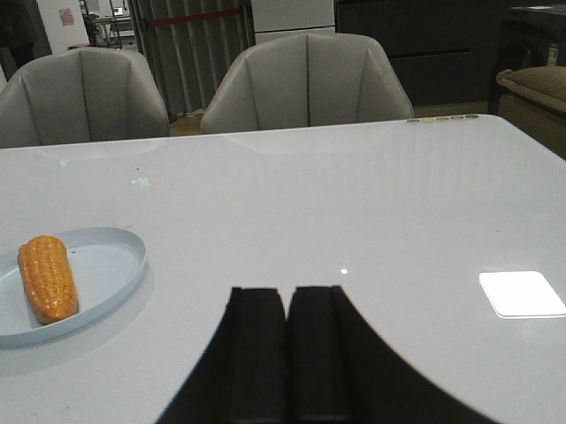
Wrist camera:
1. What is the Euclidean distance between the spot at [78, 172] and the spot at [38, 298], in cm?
40.8cm.
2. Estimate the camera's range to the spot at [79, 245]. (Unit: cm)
52.7cm.
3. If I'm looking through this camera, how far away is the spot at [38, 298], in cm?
39.2cm.
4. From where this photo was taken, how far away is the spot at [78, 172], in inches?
29.7in.
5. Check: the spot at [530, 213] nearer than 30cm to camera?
No.
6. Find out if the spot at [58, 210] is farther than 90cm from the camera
No.
